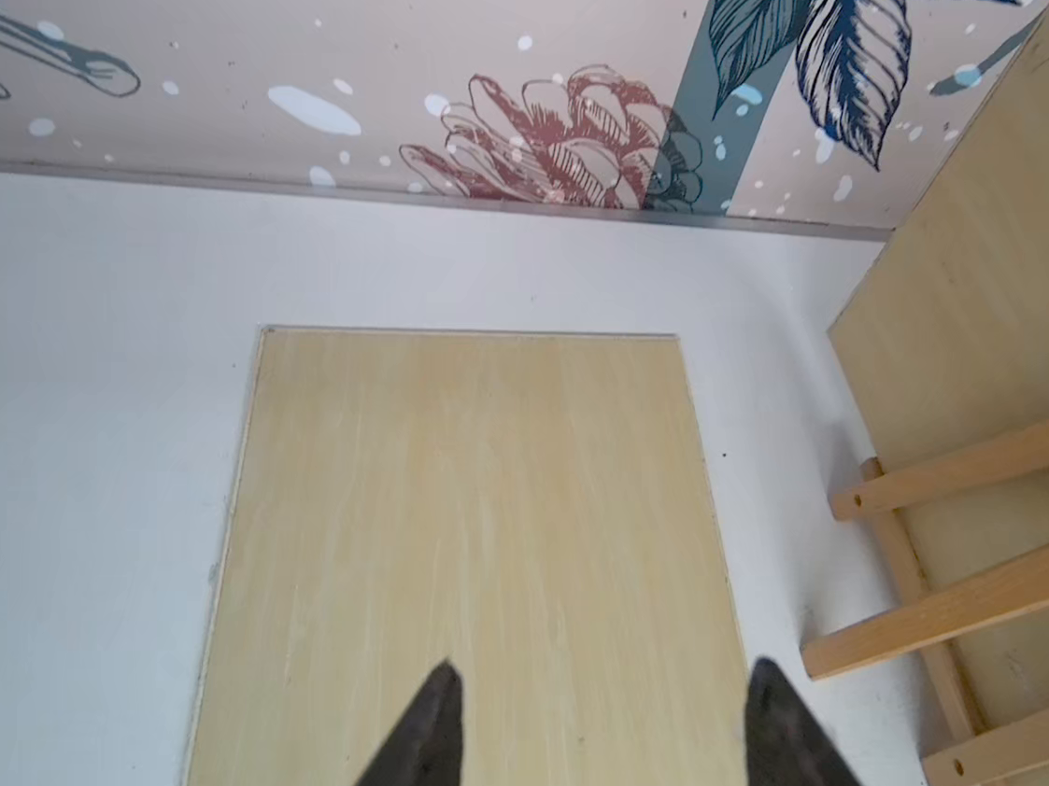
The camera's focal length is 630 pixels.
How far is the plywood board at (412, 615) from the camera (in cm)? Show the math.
True size ~ 29.0 cm
Edges: (215, 617), (731, 613)
Apparent size = sqrt((731 - 215)**2 + (617 - 613)**2) = 516 px
Depth = focal length * true size / apparent size = 630 * 29.0 / 516 = 35.4 cm
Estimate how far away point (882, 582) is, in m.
0.433
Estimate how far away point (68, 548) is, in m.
0.337
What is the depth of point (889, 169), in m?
0.618
